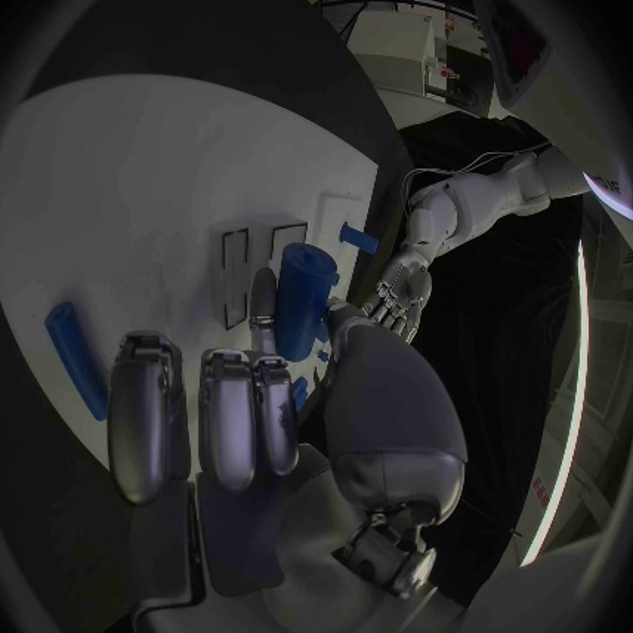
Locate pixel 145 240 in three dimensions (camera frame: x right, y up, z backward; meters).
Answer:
(-0.081, 0.031, -0.072)

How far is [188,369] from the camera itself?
0.403 ft

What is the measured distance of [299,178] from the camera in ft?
0.50

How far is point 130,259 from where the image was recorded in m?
0.07

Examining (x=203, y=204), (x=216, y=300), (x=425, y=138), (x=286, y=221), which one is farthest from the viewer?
(x=425, y=138)

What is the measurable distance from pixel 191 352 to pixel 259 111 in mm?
137

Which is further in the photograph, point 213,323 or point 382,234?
point 382,234

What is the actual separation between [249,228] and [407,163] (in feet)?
1.78

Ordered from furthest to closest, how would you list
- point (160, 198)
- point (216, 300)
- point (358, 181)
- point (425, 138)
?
point (425, 138) → point (358, 181) → point (216, 300) → point (160, 198)

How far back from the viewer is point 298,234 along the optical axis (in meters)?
0.15

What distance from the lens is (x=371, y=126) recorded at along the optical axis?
8.89 inches

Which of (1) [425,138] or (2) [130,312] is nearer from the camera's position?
(2) [130,312]

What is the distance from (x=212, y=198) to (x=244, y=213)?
0.03 meters

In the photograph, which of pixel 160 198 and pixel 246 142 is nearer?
pixel 160 198

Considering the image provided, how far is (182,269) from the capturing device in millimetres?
96

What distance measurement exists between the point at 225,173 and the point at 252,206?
0.03 meters

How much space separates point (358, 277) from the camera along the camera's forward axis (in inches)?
16.27

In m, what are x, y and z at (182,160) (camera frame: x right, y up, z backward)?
(-0.064, 0.063, -0.073)

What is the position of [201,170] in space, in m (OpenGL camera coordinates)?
(-0.059, 0.063, -0.085)

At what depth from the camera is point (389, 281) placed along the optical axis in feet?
1.16

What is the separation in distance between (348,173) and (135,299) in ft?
0.76

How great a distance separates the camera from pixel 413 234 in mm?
355
